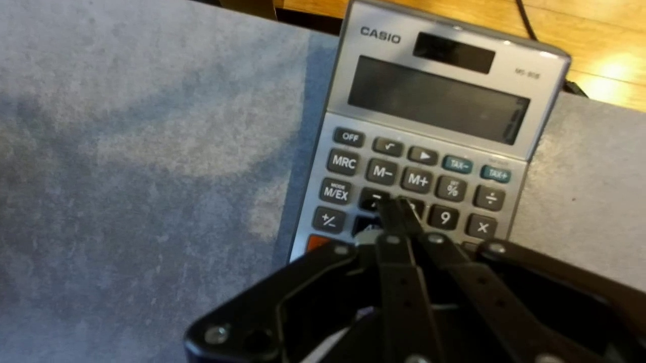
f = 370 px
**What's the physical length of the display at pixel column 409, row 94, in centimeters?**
Around 8.2 centimeters long.

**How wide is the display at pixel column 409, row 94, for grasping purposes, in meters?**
Close to 0.023 meters.

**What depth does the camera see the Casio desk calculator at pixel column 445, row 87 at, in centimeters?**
About 17.3 centimeters from the camera.

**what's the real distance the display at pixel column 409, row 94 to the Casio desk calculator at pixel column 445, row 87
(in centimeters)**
Straight line: 1.7 centimeters.

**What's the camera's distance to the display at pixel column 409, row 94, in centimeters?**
Approximately 17.3 centimeters.

